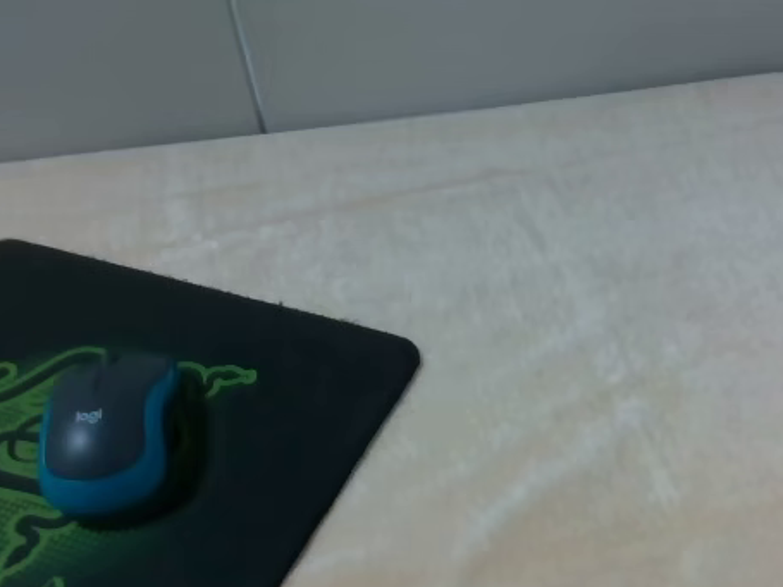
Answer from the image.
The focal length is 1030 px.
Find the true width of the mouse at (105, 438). 57mm
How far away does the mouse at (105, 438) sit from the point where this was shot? 453mm
